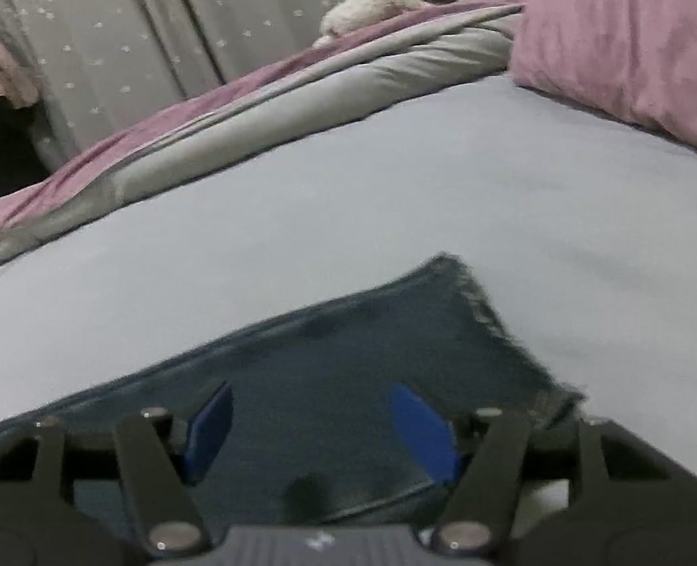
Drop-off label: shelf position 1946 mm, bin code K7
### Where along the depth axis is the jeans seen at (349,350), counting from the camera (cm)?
Roughly 19.1 centimetres.

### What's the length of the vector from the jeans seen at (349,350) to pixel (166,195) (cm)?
Roughly 59.8 centimetres.

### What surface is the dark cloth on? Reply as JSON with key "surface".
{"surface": "bed with a pale sheet"}

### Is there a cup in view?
No, there isn't.

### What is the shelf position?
1946 mm

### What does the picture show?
A dark gripper with blue pads is over a piece of dark denim-like cloth on a pale bed, with pink fabric and a patterned grey curtain-like backdrop behind.

